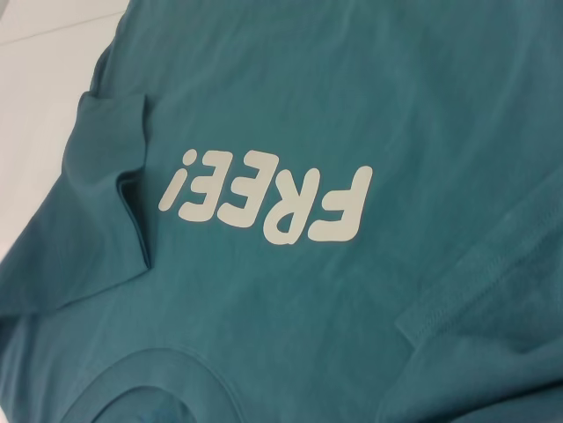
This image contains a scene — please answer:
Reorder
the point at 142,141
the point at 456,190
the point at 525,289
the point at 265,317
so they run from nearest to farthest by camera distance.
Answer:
the point at 525,289
the point at 456,190
the point at 265,317
the point at 142,141

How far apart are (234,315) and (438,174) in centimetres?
14.5

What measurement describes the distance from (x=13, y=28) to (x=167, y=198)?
0.490 meters

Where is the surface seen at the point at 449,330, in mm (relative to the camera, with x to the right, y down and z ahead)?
(75, 54, 247)

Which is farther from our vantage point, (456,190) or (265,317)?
(265,317)

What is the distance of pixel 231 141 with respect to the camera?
1.261ft

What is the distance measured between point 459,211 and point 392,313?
60mm

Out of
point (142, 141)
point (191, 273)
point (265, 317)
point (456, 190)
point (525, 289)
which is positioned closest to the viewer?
point (525, 289)

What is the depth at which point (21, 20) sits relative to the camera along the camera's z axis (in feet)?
2.363

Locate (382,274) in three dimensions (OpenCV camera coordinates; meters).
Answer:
(0.050, 0.031, 0.277)

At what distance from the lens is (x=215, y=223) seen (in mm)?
363

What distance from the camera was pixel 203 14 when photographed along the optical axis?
46.7 cm

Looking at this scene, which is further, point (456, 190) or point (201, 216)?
point (201, 216)

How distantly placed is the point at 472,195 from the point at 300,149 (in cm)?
11.9

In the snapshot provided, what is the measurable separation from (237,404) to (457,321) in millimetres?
130

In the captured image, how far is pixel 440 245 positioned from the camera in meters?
0.265

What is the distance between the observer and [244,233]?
34.4 cm

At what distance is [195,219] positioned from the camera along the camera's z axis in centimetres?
37.6

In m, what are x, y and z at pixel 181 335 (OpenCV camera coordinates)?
(-0.067, 0.077, 0.341)

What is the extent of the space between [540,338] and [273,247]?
0.156 m

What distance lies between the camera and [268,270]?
12.64 inches

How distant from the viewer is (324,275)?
0.297m

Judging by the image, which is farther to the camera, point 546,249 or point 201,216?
point 201,216
